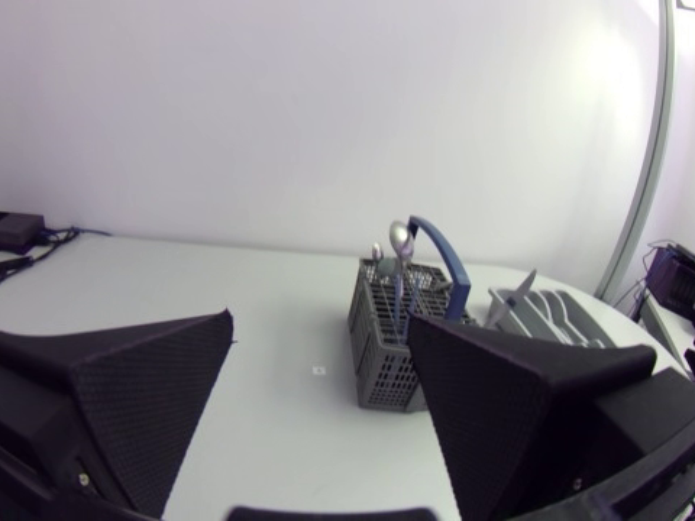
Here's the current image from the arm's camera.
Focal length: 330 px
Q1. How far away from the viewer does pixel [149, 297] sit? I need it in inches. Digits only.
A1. 20.0

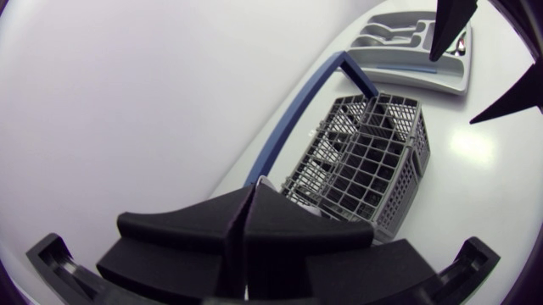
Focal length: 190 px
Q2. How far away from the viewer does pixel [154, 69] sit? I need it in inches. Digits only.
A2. 21.5

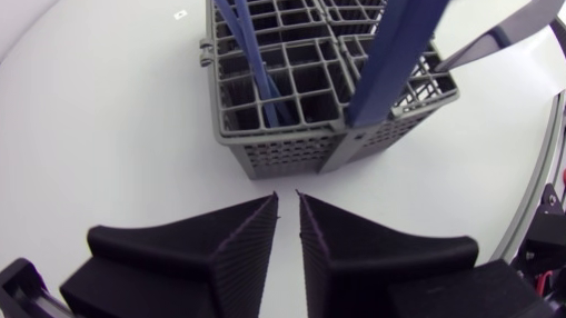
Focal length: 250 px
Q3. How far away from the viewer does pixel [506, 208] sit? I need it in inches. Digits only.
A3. 8.8

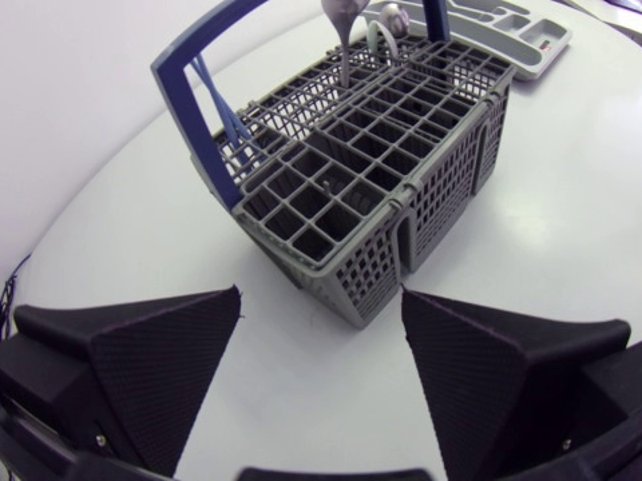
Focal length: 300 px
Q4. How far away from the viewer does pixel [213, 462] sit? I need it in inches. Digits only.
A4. 7.7

